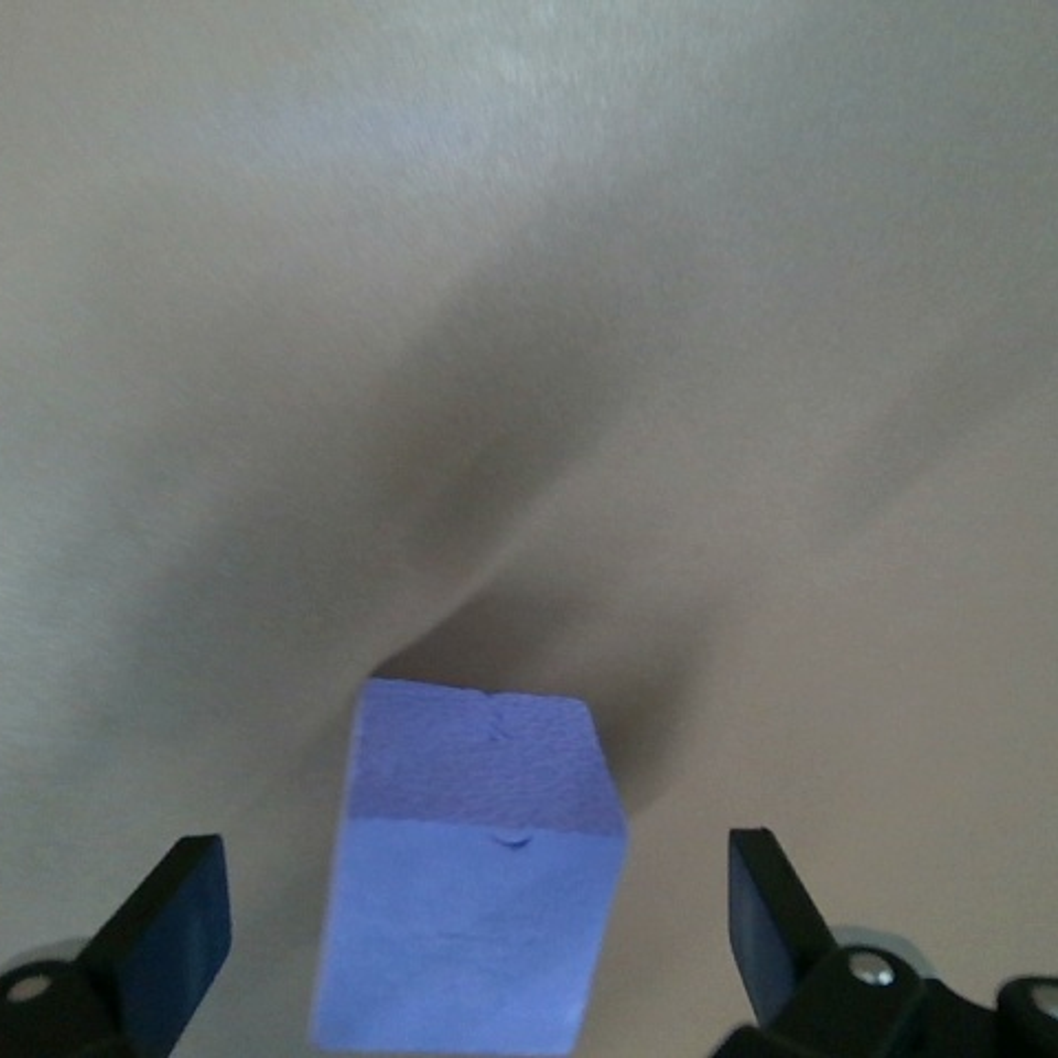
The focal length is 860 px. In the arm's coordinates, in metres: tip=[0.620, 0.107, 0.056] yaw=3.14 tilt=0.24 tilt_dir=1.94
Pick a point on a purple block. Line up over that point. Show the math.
Purple block: pixel (479, 858)
Spot straight below the gripper: (478, 815)
Gap right in the picture ≈ 0.000 m
Gap up in the picture ≈ -0.006 m
Picture right, in the arm's axes = (cos(yaw), sin(yaw)) = (cos(3.14), sin(3.14)) = (-1.000, 0.002)
Picture up, in the arm's axes = (-sin(yaw), cos(yaw)) = (-0.002, -1.000)
Move = gap right × picture right + gap up × picture up = 0.000 × (-1.000, 0.002) + (-0.006) × (-0.002, -1.000) = (0.000, 0.006) m
New position = tip + move = (0.620, 0.107) + (0.000, 0.006) = (0.620, 0.113) m
Length of the move = √(0.000² + 0.006²) = 0.006 m
Lined up to begin with (within 0.02 m)? 0.006 < 0.02, so yes
